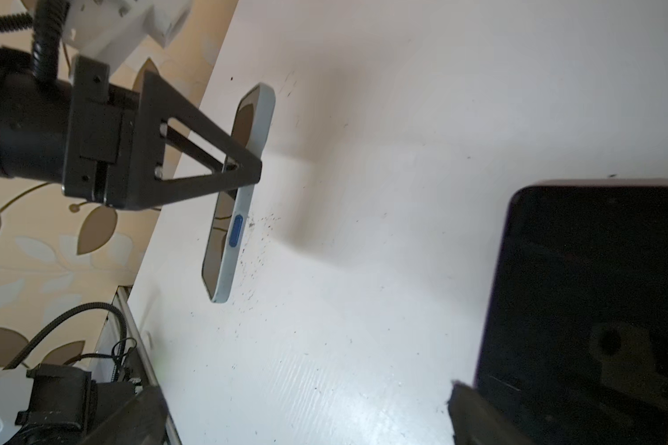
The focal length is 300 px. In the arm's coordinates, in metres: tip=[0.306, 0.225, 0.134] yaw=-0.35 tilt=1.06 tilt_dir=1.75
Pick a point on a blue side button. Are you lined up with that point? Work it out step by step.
Blue side button: pixel (236, 233)
Going straight down, the gripper lands at: (442, 388)
Offset right in the image ~ -0.101 m
Offset up in the image ~ 0.097 m
Image right, in the arm's axes = (cos(yaw), sin(yaw)) = (cos(-0.35), sin(-0.35)) = (0.939, -0.343)
Image up, in the arm's axes = (-sin(yaw), cos(yaw)) = (0.343, 0.939)
Move = offset right * image right + offset up * image up = -0.101 * (0.939, -0.343) + 0.097 * (0.343, 0.939) = (-0.062, 0.126) m
New position = tip + move = (0.306, 0.225) + (-0.062, 0.126) = (0.244, 0.351) m
Length of the move = sqrt((-0.062)**2 + 0.126**2) = 0.140 m
Lined up (within 0.02 m)? 0.140 >= 0.02, so no
